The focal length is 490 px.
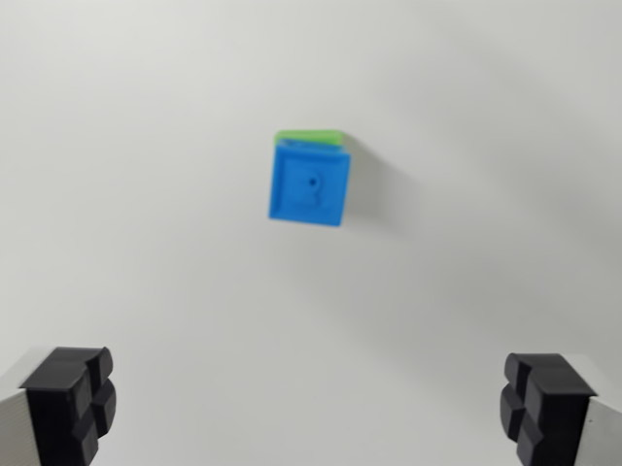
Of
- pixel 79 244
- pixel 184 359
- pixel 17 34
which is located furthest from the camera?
pixel 184 359

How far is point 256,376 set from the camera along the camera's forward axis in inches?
19.83

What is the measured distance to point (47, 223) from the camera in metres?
0.46

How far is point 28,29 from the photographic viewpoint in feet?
1.36

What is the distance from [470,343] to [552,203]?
0.16m

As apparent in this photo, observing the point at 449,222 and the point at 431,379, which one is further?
the point at 431,379

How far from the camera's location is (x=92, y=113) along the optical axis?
1.423 feet

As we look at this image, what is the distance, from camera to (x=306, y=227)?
463 millimetres

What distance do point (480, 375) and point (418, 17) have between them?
1.138 feet

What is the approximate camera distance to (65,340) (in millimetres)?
492

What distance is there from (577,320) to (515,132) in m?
0.20

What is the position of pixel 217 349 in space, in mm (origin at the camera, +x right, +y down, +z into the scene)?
(-102, 115, 496)

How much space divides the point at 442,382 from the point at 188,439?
0.27 meters

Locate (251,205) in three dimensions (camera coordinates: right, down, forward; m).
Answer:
(-0.062, -0.027, 0.457)

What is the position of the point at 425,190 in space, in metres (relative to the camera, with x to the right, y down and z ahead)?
(0.098, -0.040, 0.454)

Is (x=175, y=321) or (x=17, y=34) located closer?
(x=17, y=34)

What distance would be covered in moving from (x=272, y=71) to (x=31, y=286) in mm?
309

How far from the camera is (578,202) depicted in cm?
45.7

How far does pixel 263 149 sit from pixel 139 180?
0.12 metres

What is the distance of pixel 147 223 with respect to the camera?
46.1cm

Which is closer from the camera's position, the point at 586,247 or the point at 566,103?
the point at 566,103

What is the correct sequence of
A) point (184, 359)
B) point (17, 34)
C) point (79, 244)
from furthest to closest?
point (184, 359), point (79, 244), point (17, 34)

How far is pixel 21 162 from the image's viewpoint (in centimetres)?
44.5
